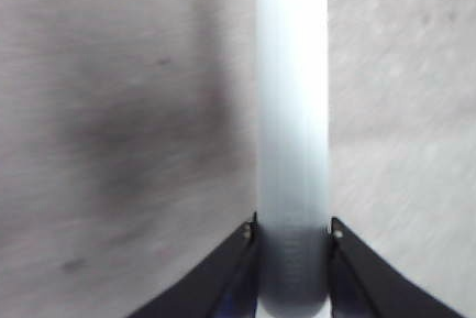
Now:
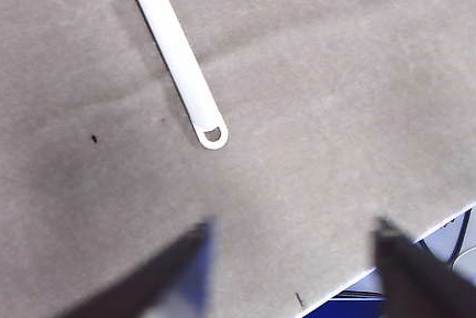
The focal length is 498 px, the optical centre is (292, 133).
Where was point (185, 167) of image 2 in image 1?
hidden
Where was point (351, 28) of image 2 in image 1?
[414, 153]
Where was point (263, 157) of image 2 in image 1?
hidden
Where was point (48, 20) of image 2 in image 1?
[60, 98]
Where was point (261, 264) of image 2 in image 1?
out of view
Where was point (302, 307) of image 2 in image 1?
out of view
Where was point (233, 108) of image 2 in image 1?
hidden
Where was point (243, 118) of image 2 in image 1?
hidden
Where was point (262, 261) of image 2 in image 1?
out of view
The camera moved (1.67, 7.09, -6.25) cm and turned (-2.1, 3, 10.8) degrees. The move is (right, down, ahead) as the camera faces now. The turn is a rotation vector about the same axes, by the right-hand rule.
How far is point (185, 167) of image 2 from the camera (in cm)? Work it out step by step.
Match in image 1: hidden, so can't triangulate
Estimated depth ≈ 31.5 cm
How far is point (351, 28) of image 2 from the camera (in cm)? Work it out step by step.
Match in image 1: (414, 153)
Lens distortion: small
Corrected for the turn = (414, 153) rotated by (2.1, -3, -10.8) degrees = (387, 114)
Shift in y = 114 − 28 = 86 px
Pixels from centre = 114 − 133 = -19 px
Depth = (focal length × move down − pixels from centre × move ahead) / shift = (498 × 7.09 − (-19) × (-6.25)) / 86 = (3530.82 − 118.75) / 86 = 3412.07 / 86 = 39.7 cm
